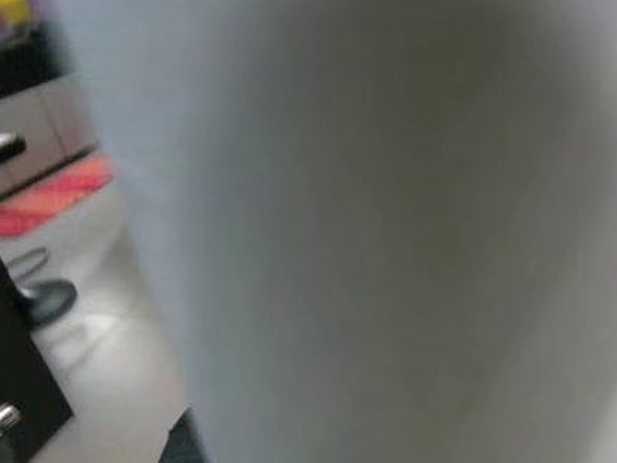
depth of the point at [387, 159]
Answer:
Depth: 46 mm.
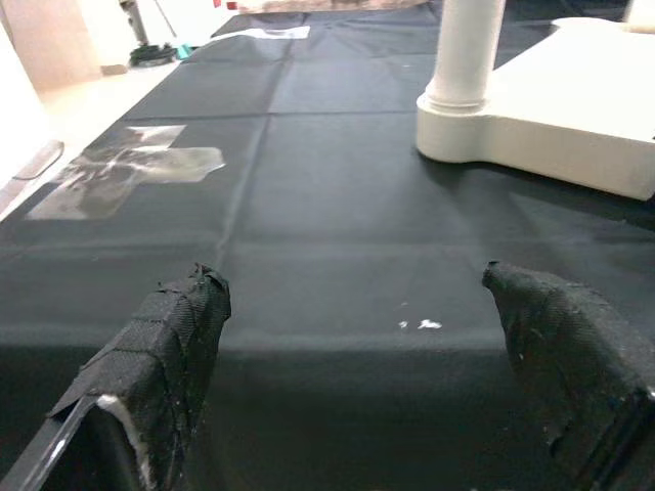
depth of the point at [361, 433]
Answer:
Depth: 185 mm.
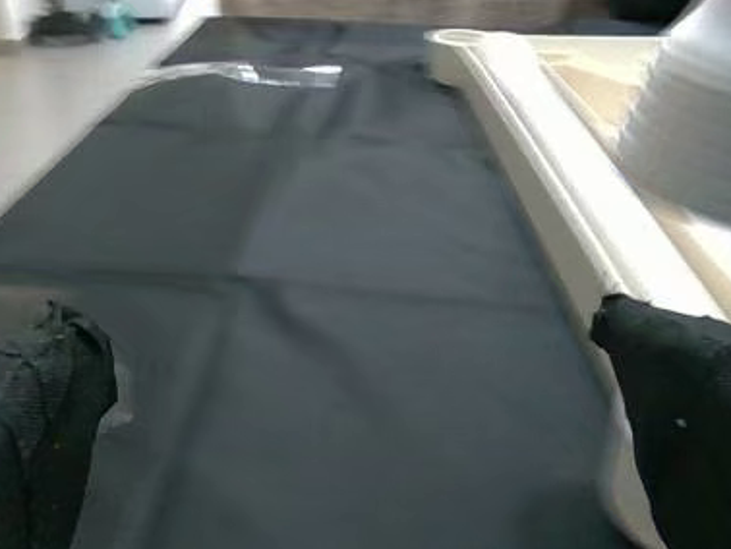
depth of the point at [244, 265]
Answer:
Depth: 397 mm.
